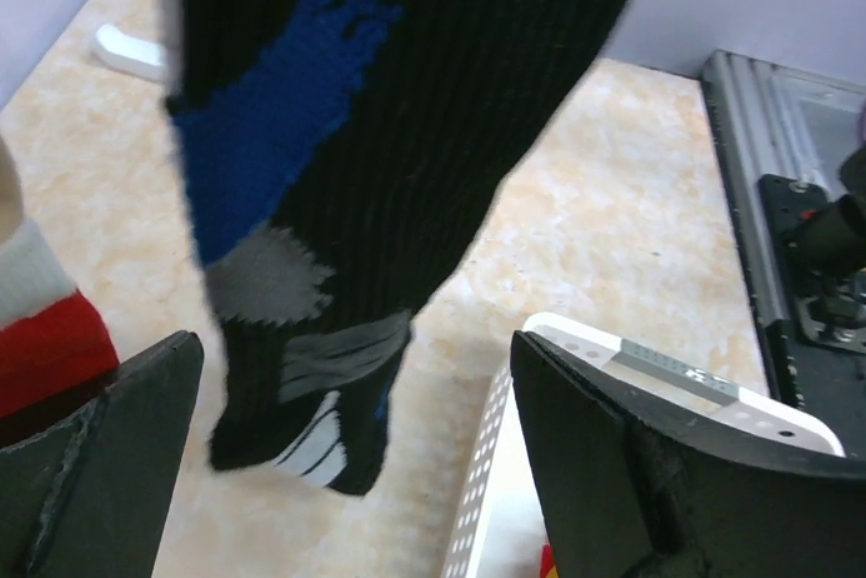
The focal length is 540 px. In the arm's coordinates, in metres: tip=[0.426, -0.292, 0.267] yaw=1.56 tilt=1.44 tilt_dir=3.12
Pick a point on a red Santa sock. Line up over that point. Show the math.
Red Santa sock: at (11, 327)
Going straight down, the gripper lands at: (326, 506)
Error right in the image ~ -0.064 m
Error up in the image ~ -0.021 m (measured in the arm's xy plane; from this camera angle, the point appears above the landing spot)
Image right, in the arm's axes = (cos(yaw), sin(yaw)) = (cos(1.56), sin(1.56)) = (0.011, 1.000)
Image up, in the arm's axes = (-sin(yaw), cos(yaw)) = (-1.000, 0.011)
Move = error right * image right + error up * image up = -0.064 * (0.011, 1.000) + (-0.021) * (-1.000, 0.011) = (0.020, -0.064) m
Target = tip + move = (0.426, -0.292) + (0.020, -0.064) = (0.446, -0.356) m
Length of the move = sqrt(0.020**2 + (-0.064)**2) = 0.067 m
Already lined up (within 0.02 m)? 0.067 >= 0.02, so no
